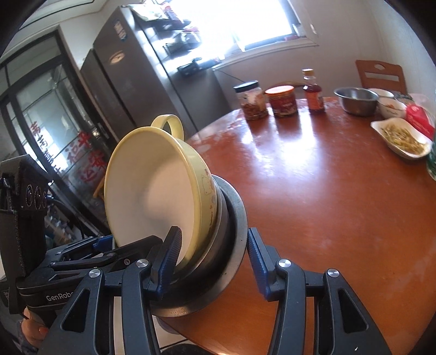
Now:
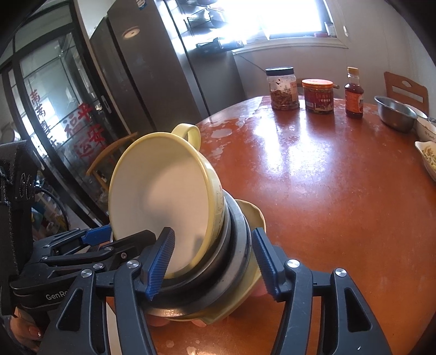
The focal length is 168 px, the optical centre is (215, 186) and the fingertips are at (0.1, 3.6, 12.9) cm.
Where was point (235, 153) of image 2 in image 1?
[216, 165]
